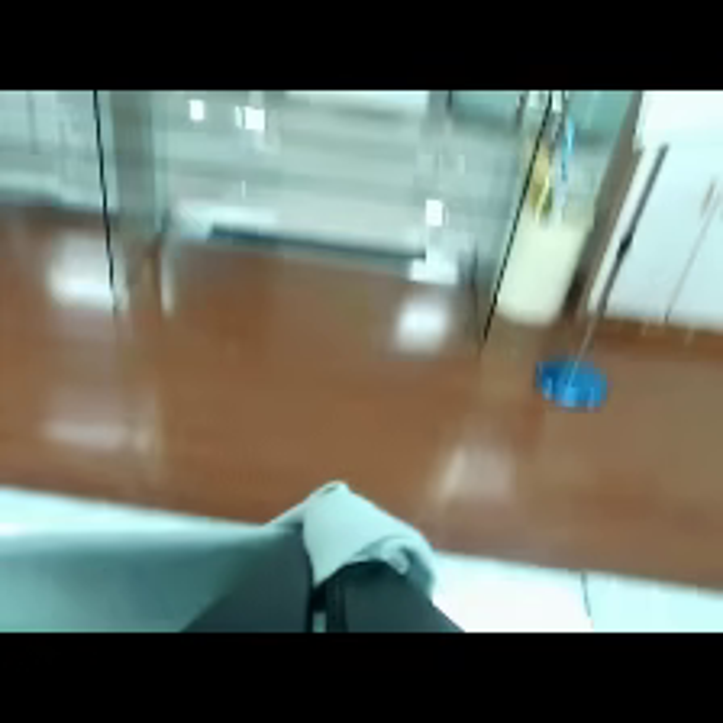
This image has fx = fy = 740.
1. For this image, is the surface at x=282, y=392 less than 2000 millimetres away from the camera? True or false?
true
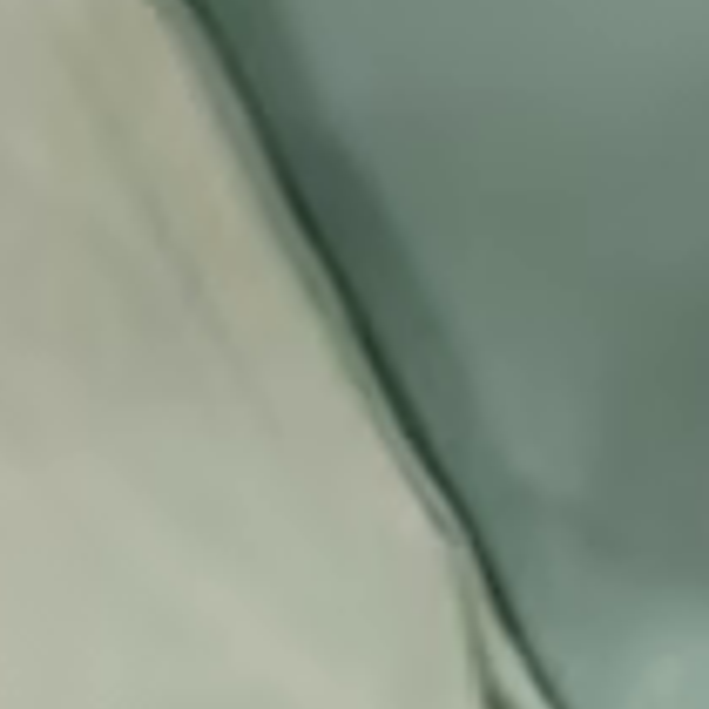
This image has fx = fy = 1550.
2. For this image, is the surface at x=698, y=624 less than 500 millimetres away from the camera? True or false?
true
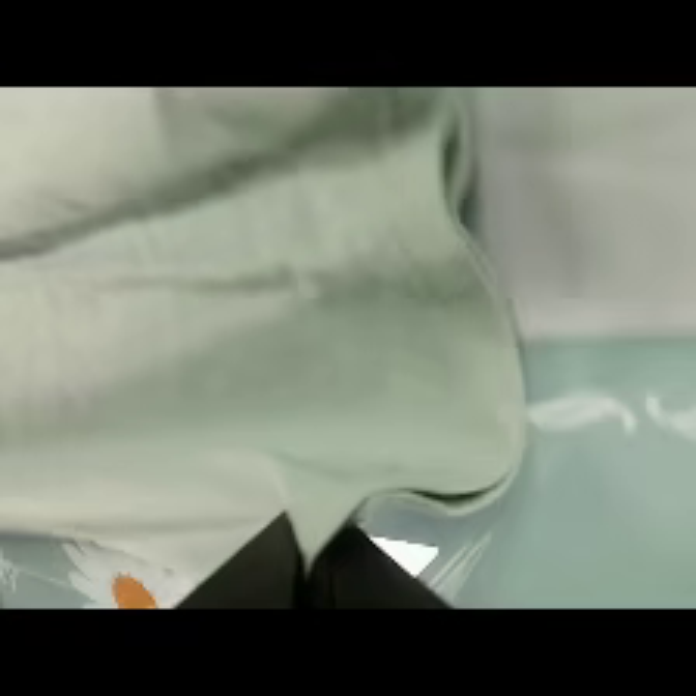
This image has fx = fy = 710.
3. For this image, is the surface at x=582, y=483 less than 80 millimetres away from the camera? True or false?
false
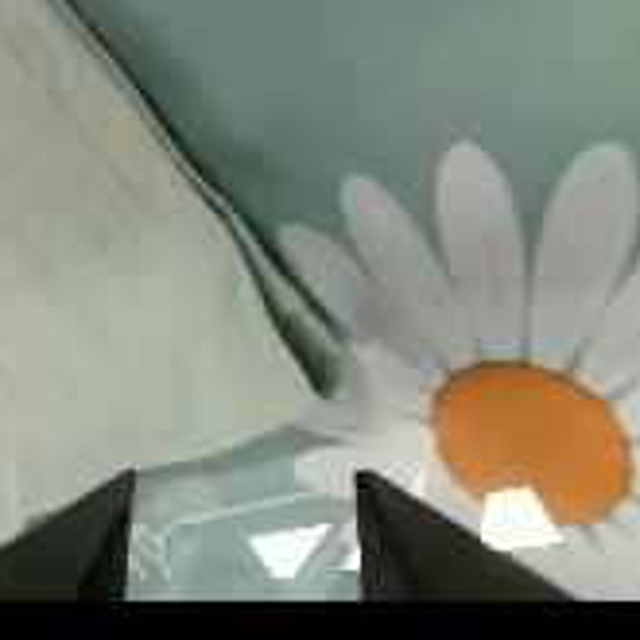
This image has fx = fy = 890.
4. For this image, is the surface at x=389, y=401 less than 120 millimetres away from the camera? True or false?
false
